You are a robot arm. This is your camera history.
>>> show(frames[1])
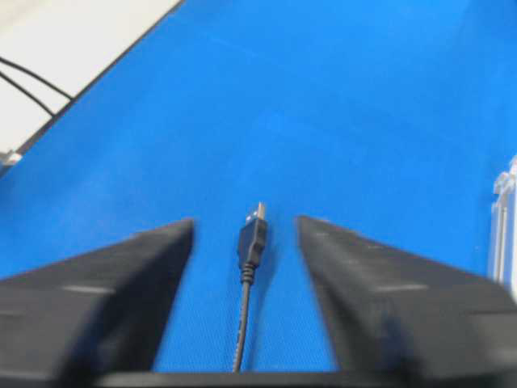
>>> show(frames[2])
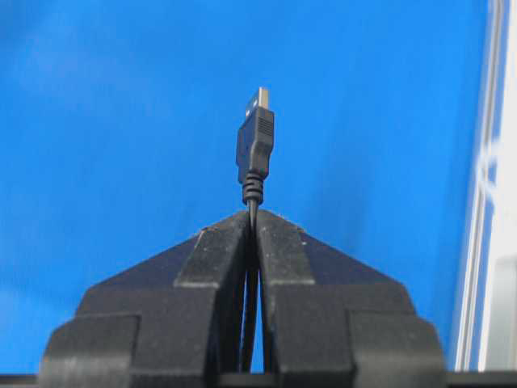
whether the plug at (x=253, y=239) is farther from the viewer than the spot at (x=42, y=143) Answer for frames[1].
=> no
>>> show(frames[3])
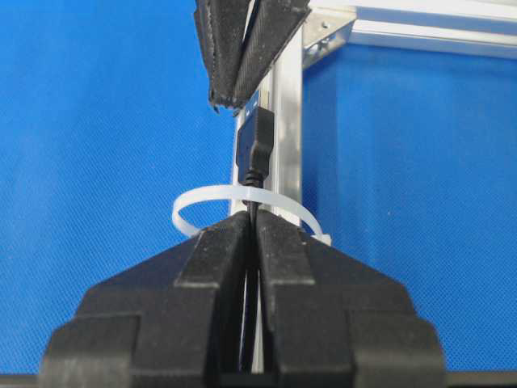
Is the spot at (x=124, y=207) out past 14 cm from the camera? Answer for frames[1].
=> yes
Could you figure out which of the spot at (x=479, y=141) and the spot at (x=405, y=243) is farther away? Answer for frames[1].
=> spot at (x=479, y=141)
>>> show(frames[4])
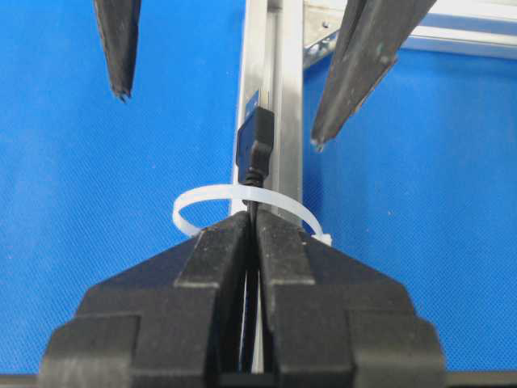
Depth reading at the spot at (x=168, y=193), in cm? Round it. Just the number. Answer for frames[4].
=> 25
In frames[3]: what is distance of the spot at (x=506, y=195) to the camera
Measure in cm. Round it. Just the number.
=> 26
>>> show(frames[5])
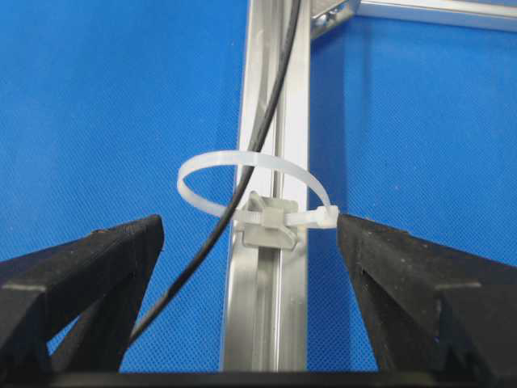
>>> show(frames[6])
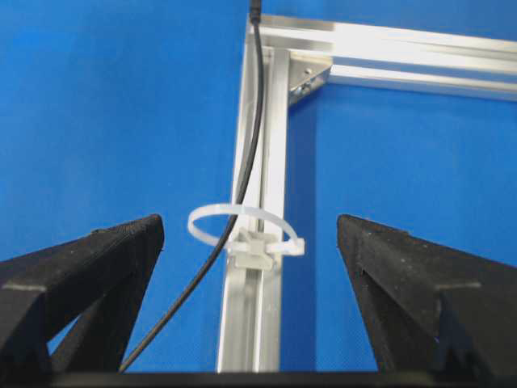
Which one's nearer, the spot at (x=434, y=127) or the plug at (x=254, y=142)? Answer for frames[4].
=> plug at (x=254, y=142)
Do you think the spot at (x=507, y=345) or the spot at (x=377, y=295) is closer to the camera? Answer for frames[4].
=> spot at (x=377, y=295)
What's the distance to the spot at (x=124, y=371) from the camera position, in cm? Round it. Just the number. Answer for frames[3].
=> 8
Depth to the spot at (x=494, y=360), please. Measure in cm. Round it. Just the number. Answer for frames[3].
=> 22
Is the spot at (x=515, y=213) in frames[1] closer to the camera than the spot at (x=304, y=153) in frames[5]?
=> no
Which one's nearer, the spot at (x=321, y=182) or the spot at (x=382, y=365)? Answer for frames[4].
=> spot at (x=382, y=365)
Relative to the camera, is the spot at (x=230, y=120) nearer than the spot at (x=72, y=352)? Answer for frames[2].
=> no
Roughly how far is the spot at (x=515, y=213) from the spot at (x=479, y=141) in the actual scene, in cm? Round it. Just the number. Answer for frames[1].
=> 9
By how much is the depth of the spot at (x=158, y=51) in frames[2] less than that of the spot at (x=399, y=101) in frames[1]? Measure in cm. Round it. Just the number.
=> 10
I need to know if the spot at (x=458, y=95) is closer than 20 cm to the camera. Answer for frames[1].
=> no
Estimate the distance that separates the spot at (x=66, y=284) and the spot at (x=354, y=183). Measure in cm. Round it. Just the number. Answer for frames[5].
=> 17
